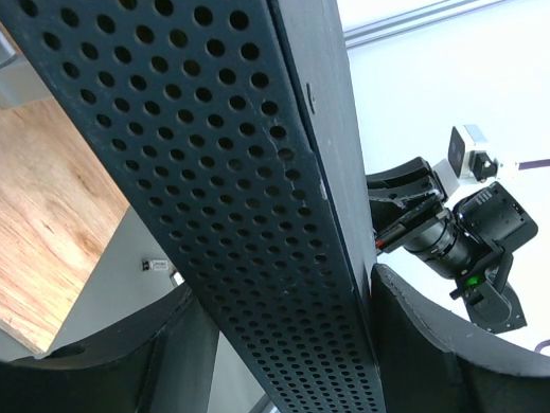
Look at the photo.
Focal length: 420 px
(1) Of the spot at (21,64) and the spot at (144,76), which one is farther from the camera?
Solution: The spot at (21,64)
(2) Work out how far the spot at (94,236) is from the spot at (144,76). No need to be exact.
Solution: 42 cm
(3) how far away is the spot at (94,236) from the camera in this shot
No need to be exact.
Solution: 45 cm
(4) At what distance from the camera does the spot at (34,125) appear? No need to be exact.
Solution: 40 cm
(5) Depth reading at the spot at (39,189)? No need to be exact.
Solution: 39 cm
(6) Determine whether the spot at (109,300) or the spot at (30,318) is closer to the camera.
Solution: The spot at (30,318)
